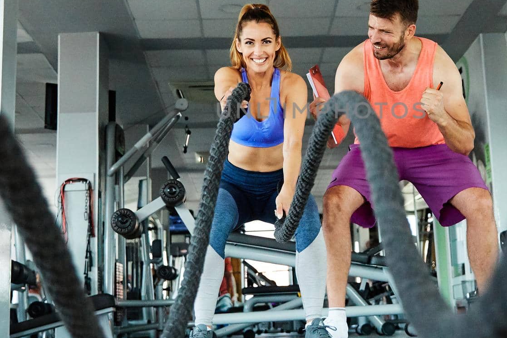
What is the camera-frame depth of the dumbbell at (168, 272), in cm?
743.8
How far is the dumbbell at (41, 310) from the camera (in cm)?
506.2
